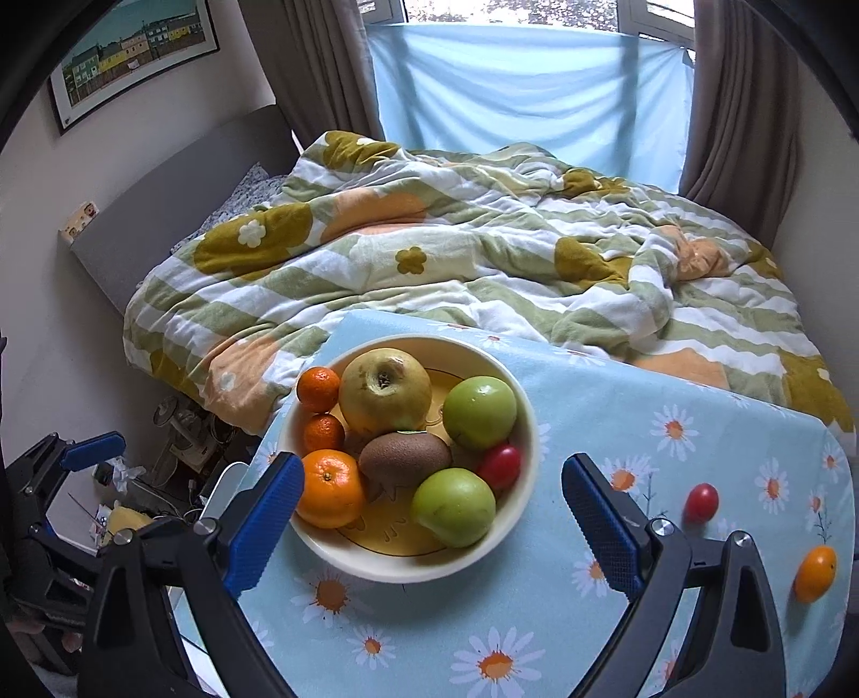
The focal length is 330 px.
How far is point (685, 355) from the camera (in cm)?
44.5
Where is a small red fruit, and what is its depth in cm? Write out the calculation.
Position in the image: (499, 469)
Endpoints: (486, 450), (515, 481)
Size in the image = sqrt((515 - 486)^2 + (481 - 450)^2) = 42 px
Actual size: about 2.9 cm
Depth = focal length * actual size / size in the image = 330 * 2.9 / 42 = 22.8 cm
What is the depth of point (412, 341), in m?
0.287
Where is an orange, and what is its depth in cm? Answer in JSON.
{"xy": [332, 500], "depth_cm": 19.7}
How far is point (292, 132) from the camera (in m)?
1.156
